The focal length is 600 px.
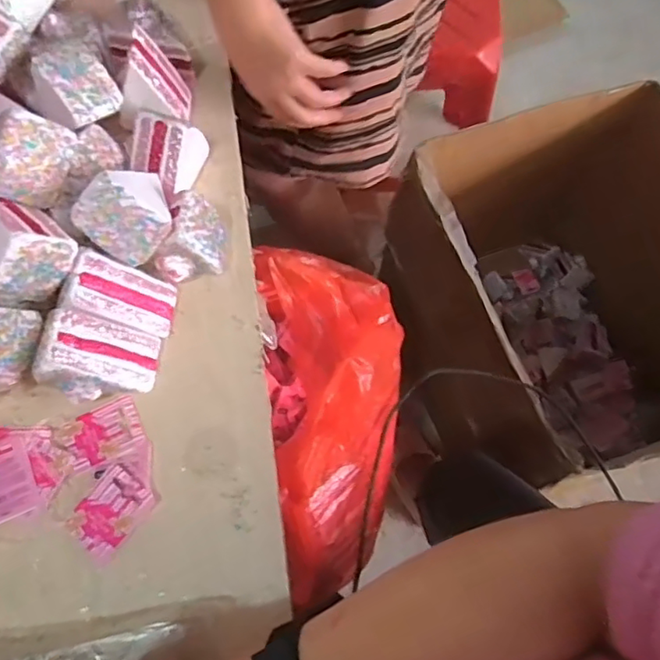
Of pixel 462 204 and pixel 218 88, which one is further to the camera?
pixel 462 204

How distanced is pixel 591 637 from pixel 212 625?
278 millimetres

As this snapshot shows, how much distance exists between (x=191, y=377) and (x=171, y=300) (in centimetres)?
7.3

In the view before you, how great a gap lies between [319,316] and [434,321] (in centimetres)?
48.6

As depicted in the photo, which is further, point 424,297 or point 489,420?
point 424,297

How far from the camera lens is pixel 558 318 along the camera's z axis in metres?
1.507

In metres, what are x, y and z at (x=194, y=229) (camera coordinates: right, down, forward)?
(-0.115, -0.085, 0.510)

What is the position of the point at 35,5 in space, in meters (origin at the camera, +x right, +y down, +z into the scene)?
(-0.286, -0.315, 0.581)

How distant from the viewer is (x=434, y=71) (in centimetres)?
128.4

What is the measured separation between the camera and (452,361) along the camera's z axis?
1.119m

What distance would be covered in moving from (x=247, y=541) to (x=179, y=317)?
20.4 cm

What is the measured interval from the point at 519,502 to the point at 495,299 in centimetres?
82.1

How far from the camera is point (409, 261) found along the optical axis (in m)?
1.108

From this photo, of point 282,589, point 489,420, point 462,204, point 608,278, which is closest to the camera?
point 282,589

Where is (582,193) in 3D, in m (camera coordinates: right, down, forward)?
(0.666, -0.359, 1.573)

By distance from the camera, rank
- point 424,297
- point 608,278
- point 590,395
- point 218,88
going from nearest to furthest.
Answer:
point 218,88, point 424,297, point 590,395, point 608,278

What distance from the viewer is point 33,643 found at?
1.444 ft

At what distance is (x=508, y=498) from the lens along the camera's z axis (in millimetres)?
755

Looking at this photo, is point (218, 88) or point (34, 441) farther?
point (218, 88)

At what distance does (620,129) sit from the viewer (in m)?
1.309

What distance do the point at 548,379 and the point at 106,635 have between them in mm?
1219

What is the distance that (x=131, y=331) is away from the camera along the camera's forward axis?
512 millimetres

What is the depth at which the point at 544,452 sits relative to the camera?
842 millimetres
